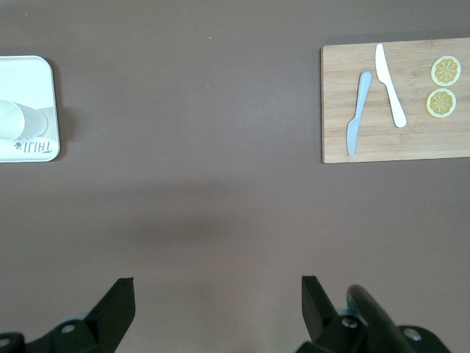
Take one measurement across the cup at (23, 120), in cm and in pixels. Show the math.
True size ≈ 6.2 cm
Edges: (23, 105), (23, 137)
Apparent size = 137 − 105 = 32 px
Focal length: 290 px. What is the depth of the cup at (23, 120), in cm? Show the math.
Distance from the camera = focal length × true size ÷ apparent size = 290 × 6.2 ÷ 32 = 56.2 cm
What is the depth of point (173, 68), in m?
0.60
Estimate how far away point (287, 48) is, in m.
0.59
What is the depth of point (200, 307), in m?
0.66
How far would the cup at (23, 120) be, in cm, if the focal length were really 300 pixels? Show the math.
Distance from the camera = focal length × true size ÷ apparent size = 300 × 6.2 ÷ 32 = 58.1 cm
